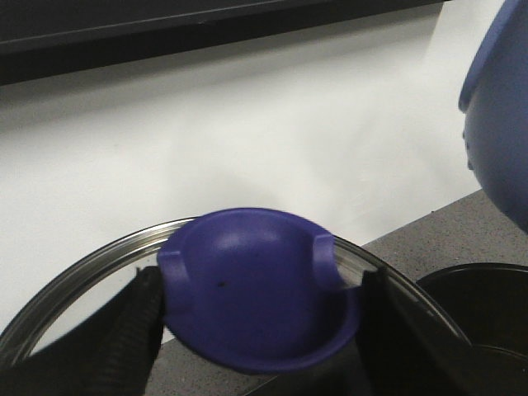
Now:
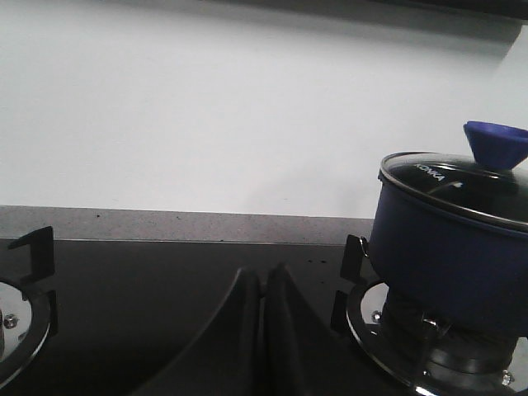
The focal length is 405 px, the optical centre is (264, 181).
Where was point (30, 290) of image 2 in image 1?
out of view
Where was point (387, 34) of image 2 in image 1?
[296, 56]
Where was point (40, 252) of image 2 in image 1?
out of view
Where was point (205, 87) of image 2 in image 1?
[64, 224]
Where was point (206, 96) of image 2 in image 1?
[71, 234]
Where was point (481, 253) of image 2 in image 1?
out of view
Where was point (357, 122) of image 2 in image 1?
[288, 174]
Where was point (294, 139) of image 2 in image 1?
hidden
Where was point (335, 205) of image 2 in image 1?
hidden
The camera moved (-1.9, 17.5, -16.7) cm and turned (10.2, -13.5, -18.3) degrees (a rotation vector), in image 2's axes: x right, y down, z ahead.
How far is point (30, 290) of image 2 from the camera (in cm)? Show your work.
In image 1: out of view, so can't triangulate
Depth ≈ 34.9 cm
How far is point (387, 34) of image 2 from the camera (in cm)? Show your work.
In image 1: (296, 56)
Lens distortion: small
With the camera's turn undone = (296, 56) rotated by (-10.2, 13.5, 18.3) degrees = (419, 158)
Disparity in y = 158 − 34 = 124 px
Pixels from centre = 158 − 181 = -23 px
Depth = (focal length × move down − pixels from centre × move ahead) / disparity = (405 × 17.5 − (-23) × (-16.7)) / 124 = (7087.5 − 384.1) / 124 = 6703.4 / 124 = 54.1 cm
